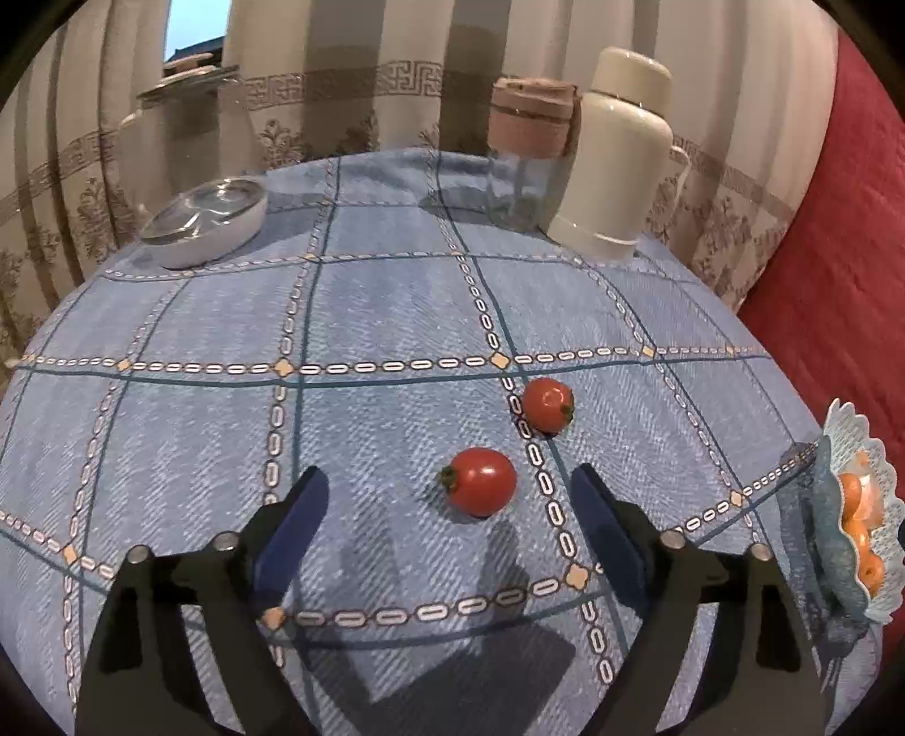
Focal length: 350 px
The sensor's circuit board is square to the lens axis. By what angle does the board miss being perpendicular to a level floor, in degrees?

~46 degrees

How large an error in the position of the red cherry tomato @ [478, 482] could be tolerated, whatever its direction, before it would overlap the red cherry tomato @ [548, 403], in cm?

~3.9 cm

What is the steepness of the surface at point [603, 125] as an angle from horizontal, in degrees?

~85 degrees

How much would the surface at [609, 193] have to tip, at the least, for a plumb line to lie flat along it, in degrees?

~0 degrees

